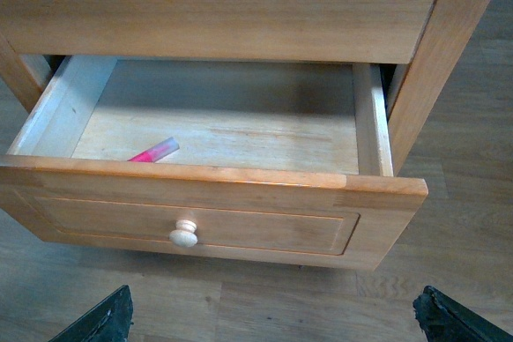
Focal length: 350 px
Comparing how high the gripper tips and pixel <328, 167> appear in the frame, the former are lower.
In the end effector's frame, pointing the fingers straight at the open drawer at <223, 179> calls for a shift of 2.0 cm to the left and 3.3 cm down.
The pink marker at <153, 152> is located 31.8 cm from the end effector's fingertips.
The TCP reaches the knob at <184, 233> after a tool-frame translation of 5.5 cm to the left, 9.1 cm down and 17.3 cm forward.
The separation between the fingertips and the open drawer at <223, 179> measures 15.8 cm.
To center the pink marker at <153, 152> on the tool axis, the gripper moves 10.4 cm to the left and 6.4 cm down.
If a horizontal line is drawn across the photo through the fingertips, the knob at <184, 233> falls above it.
